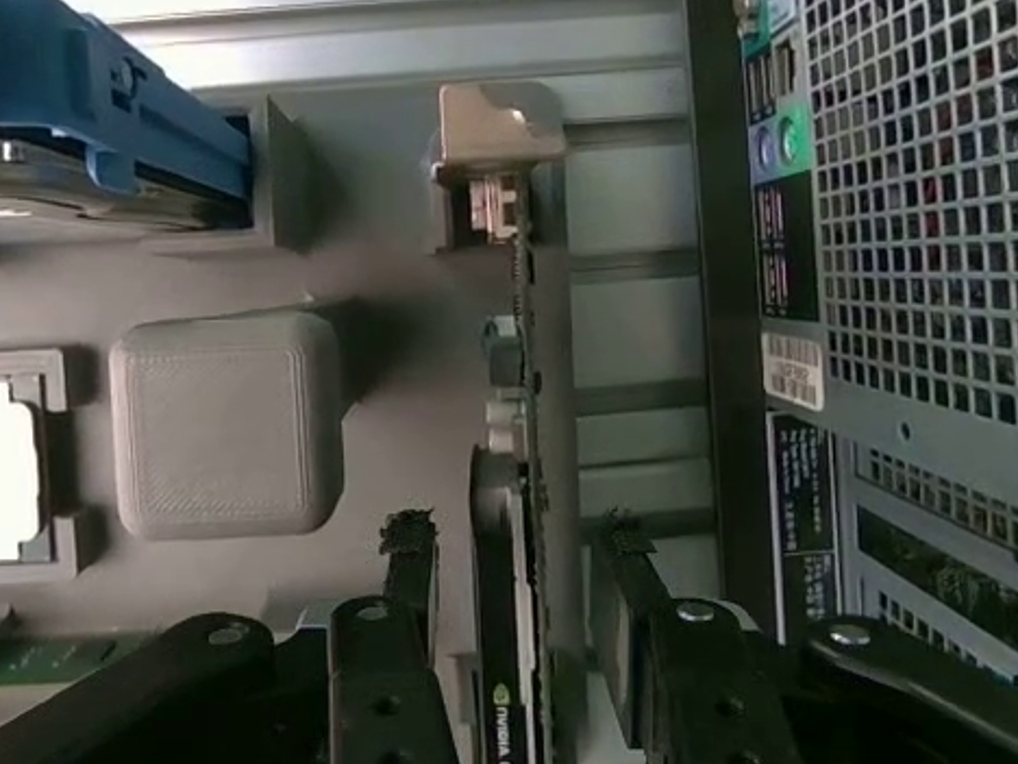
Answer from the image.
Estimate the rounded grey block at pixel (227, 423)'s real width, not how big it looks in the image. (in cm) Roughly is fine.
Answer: Roughly 3 cm.
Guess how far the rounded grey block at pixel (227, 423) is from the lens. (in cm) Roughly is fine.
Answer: Roughly 11 cm.
